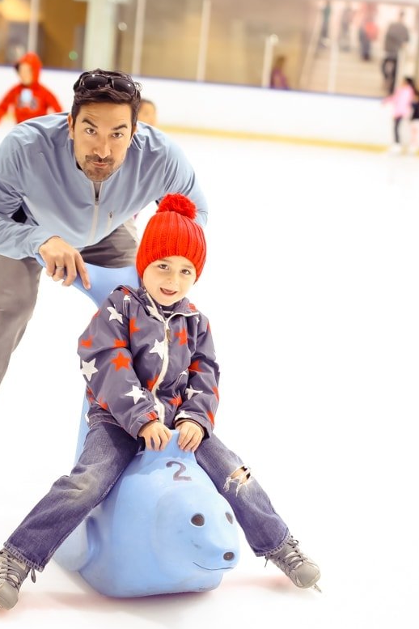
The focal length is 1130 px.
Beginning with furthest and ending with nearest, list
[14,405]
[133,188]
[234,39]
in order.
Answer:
1. [234,39]
2. [14,405]
3. [133,188]

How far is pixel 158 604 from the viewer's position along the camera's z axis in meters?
2.09

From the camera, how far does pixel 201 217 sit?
2.54 metres

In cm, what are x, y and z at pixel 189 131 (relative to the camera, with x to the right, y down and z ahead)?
(-30, -276, 1725)

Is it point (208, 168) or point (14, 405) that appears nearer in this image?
point (14, 405)

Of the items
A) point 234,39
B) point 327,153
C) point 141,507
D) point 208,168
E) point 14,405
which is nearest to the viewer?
point 141,507

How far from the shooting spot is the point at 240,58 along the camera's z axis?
1969cm

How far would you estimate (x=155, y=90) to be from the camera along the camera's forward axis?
17.2m

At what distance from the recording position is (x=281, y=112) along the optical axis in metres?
17.3

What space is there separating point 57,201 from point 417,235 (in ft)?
19.2

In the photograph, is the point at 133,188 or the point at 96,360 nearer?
the point at 96,360

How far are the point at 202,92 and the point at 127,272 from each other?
50.0 feet

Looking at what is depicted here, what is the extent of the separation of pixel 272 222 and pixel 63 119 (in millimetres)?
5753

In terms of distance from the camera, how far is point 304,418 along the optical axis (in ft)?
11.4

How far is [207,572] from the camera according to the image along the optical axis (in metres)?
2.01

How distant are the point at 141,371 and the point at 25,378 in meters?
1.60

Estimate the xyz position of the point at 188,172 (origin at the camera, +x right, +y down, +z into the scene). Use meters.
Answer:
(-0.05, -0.32, 2.60)

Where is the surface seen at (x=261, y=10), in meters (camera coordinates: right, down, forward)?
(0.89, -5.18, 19.59)

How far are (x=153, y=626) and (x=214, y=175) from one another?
9.07 metres

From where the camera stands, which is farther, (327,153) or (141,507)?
(327,153)

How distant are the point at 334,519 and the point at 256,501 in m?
0.53

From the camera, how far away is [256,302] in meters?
5.31

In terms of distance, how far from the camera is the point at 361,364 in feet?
14.0
